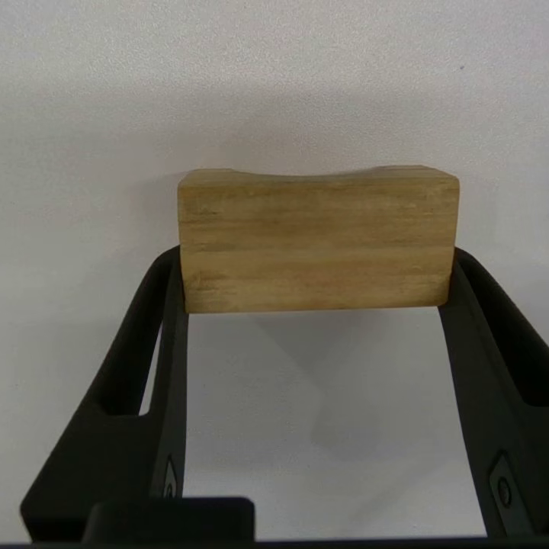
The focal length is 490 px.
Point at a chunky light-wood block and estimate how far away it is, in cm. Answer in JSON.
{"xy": [313, 241], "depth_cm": 11.1}
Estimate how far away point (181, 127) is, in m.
0.120
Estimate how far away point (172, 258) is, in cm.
12.0
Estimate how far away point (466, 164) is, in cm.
12.8
